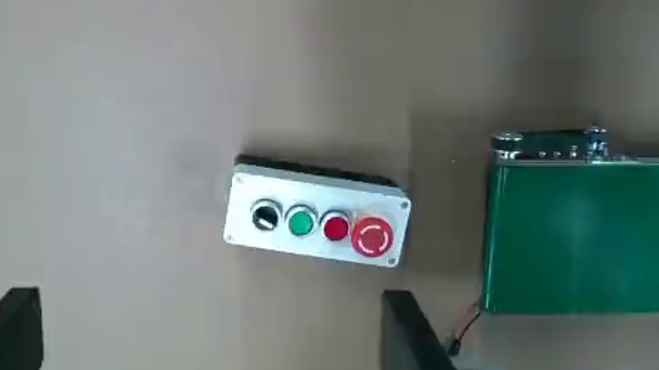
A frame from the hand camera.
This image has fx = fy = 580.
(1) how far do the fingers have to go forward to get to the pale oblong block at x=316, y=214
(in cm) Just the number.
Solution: 37.7
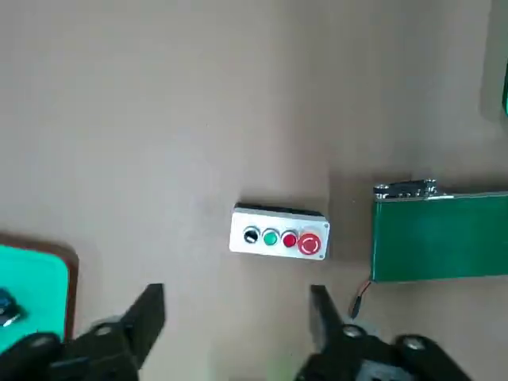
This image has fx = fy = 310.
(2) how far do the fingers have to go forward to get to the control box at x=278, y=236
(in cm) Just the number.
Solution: 36.6
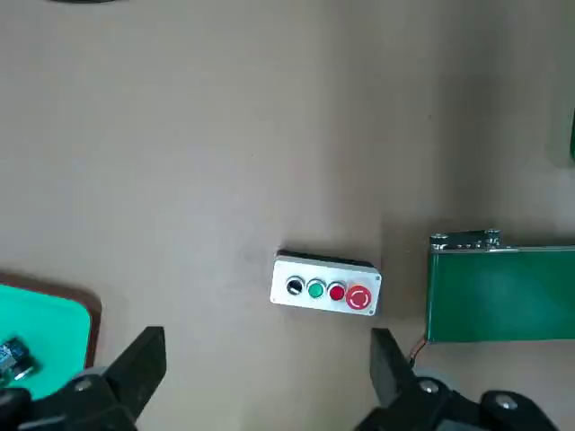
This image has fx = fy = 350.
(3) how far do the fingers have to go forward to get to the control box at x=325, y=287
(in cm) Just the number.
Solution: 38.2
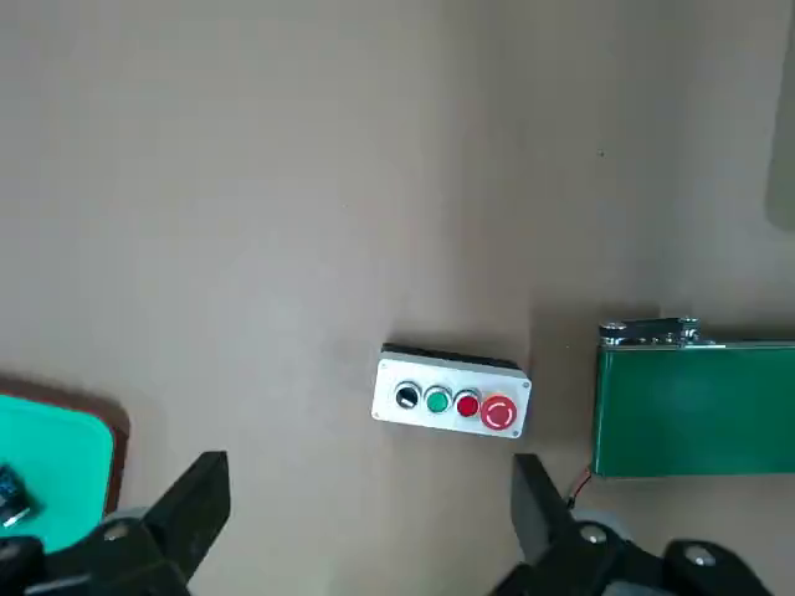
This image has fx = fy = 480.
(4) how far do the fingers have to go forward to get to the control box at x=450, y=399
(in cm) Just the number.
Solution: 36.0
